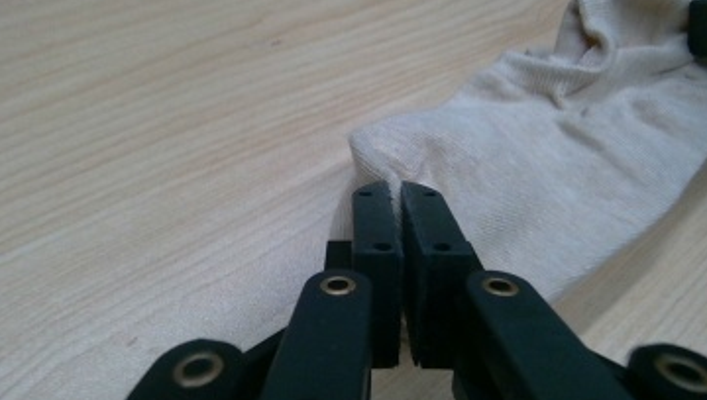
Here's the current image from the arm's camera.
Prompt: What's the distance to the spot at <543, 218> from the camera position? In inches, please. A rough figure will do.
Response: 5in.

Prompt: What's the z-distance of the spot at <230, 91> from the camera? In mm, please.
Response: 184mm.

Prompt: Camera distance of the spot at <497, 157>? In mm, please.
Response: 138mm.

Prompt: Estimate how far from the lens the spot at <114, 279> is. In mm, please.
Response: 131mm.

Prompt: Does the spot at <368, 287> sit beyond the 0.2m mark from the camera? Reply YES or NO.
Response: NO.

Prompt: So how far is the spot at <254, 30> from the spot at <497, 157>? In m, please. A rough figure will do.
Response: 0.14m.

